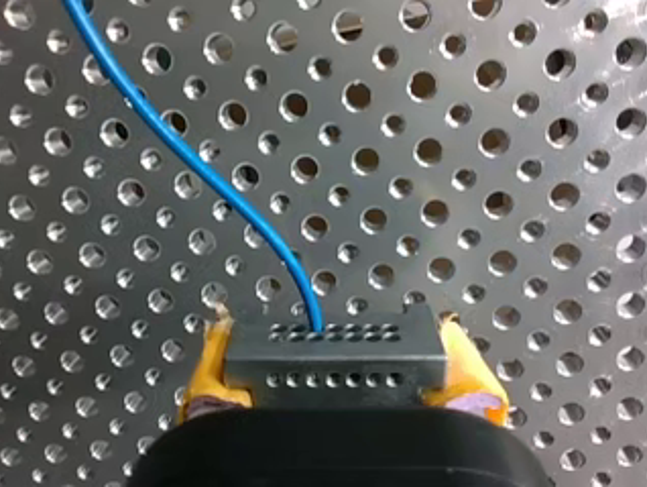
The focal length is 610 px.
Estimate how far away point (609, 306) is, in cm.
20.7
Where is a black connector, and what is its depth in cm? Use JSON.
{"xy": [338, 369], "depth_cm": 11.2}
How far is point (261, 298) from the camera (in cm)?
21.8
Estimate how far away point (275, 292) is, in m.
0.219
